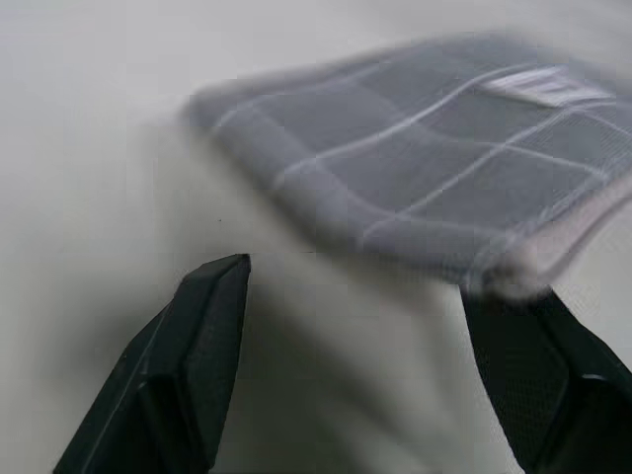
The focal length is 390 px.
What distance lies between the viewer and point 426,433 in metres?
0.095

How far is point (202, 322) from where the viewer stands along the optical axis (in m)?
0.068

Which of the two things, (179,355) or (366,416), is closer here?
(179,355)

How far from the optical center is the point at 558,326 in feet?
0.223

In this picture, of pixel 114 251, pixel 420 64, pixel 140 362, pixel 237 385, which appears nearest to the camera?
pixel 140 362

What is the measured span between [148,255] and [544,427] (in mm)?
103

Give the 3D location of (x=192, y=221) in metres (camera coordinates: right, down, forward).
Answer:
(-0.039, -0.005, 0.122)

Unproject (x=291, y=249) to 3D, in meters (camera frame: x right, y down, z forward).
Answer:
(-0.007, 0.003, 0.117)

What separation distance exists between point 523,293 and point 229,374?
6.0 cm

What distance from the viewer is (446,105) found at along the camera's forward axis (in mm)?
151

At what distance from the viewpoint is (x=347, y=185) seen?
4.63 inches

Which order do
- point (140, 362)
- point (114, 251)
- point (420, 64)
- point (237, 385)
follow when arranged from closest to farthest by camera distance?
point (140, 362), point (237, 385), point (114, 251), point (420, 64)

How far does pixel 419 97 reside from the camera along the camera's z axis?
15.7 cm

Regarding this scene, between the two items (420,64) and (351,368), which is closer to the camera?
(351,368)

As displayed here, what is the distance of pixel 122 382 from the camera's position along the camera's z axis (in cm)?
6.0

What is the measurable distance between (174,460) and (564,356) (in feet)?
0.219

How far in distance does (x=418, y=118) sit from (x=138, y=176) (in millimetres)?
101

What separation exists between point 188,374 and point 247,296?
4.5 cm

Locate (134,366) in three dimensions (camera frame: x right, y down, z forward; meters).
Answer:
(-0.029, 0.020, 0.061)

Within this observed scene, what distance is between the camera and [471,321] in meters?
0.089

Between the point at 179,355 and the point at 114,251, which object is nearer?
the point at 179,355

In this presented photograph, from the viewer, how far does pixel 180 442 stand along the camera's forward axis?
65 mm

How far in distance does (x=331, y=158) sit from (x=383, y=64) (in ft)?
0.250
